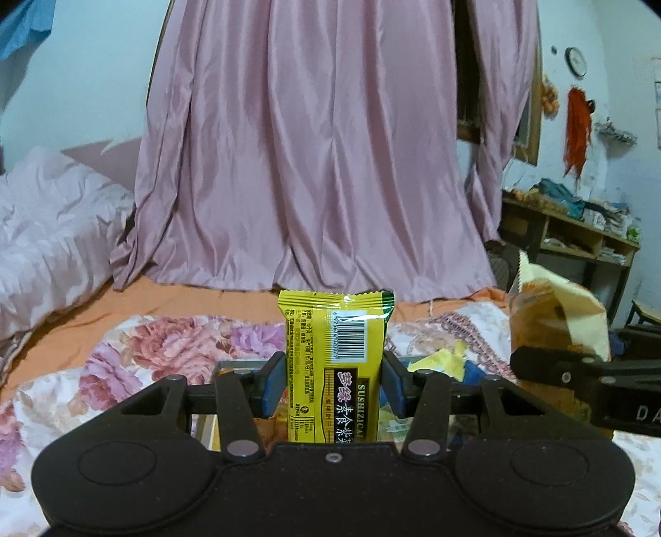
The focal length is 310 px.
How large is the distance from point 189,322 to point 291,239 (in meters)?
0.379

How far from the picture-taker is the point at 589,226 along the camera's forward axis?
1.007 metres

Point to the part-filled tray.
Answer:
(231, 366)

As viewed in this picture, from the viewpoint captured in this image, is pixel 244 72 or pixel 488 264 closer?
pixel 244 72

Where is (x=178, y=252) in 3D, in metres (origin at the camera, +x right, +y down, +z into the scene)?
(-0.431, -0.092, 0.778)

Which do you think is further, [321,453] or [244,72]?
[244,72]

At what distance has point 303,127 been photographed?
0.751 meters

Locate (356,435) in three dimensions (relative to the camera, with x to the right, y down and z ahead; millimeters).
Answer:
(11, 72, 136)

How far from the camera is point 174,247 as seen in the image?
77.5 centimetres

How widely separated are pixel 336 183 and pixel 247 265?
12.87 inches

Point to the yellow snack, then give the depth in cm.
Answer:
(336, 355), 14.3 cm

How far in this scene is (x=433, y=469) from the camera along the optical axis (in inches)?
2.09

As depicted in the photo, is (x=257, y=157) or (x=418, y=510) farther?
(x=257, y=157)

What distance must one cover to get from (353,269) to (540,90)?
1.473 meters

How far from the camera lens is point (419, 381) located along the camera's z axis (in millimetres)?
107

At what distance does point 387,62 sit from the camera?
30.15 inches

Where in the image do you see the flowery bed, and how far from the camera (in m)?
(136, 355), 0.375 m

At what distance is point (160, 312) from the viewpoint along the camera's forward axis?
59.5 centimetres

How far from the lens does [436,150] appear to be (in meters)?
0.955

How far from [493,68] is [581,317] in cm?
131.6
